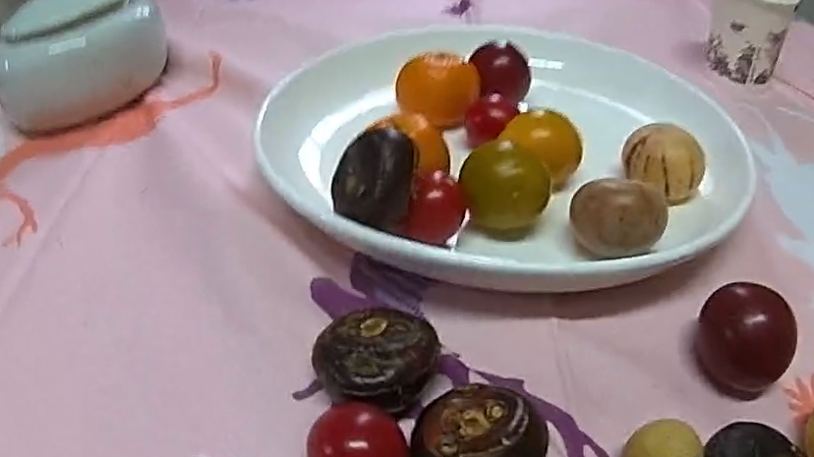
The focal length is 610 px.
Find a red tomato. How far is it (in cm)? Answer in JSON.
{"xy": [358, 454], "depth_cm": 16.5}
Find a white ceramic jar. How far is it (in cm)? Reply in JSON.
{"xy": [86, 45], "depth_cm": 32.0}
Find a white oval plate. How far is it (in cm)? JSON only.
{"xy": [610, 90], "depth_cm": 35.8}
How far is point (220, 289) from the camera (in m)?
0.239
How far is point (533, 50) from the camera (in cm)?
37.8
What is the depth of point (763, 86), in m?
0.397
